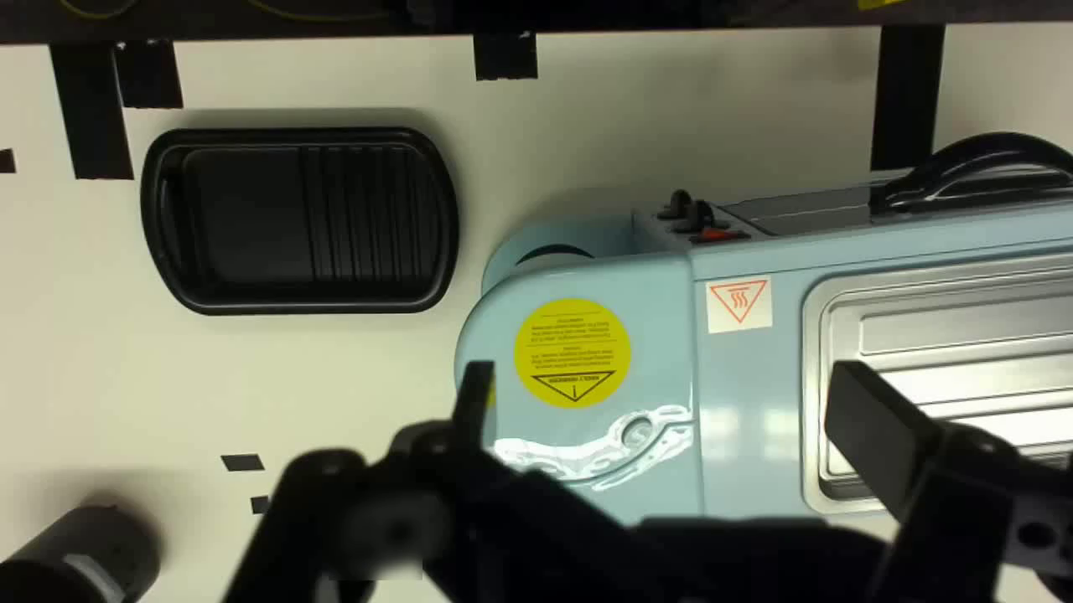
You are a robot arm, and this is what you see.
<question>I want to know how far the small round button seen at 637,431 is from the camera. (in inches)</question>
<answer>14.0 inches.</answer>
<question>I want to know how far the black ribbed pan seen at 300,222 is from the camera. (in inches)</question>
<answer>21.3 inches.</answer>
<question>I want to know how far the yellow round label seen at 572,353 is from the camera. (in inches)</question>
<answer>13.5 inches.</answer>
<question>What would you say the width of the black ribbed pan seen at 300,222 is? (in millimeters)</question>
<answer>157 millimeters.</answer>
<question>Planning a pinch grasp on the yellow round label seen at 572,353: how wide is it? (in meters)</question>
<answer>0.065 meters.</answer>
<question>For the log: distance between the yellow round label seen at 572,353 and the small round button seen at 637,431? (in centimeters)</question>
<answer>6.1 centimeters.</answer>
